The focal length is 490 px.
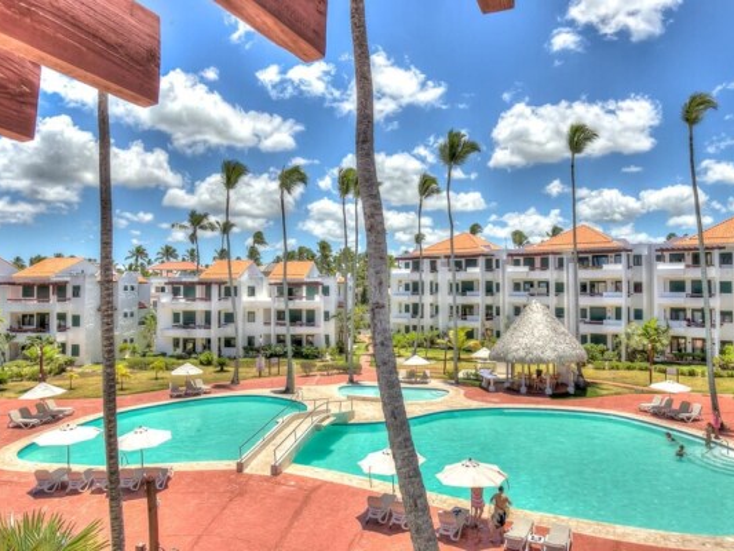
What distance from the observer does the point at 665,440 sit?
22.5 meters

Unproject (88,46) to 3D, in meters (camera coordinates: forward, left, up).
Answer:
(2.09, 1.15, 0.95)

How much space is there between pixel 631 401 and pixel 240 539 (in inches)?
969

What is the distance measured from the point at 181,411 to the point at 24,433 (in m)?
7.53

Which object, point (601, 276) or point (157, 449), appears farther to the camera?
point (601, 276)

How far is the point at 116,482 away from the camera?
10.2 m

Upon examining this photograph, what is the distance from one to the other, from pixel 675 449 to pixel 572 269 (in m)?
29.0

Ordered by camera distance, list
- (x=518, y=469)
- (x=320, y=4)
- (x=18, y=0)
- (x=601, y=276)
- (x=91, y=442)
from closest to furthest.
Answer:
(x=18, y=0) < (x=320, y=4) < (x=518, y=469) < (x=91, y=442) < (x=601, y=276)

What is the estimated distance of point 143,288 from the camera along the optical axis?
6267 cm

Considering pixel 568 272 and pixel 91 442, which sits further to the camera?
pixel 568 272

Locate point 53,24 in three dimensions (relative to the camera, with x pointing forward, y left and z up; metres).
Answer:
(1.95, 1.21, 0.97)

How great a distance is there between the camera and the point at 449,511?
13968mm

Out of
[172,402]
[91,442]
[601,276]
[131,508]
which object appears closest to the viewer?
[131,508]

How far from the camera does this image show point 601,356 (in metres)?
42.8

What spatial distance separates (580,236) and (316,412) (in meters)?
38.3

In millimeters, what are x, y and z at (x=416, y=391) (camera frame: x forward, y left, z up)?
(33455, -3455, -8023)

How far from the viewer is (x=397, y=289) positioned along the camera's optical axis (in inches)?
2485

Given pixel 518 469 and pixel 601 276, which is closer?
pixel 518 469

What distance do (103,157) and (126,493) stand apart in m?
11.6

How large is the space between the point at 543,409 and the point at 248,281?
115 feet

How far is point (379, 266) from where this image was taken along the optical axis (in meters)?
5.07

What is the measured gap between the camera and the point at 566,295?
49.2 m

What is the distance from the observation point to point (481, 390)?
33.1 meters
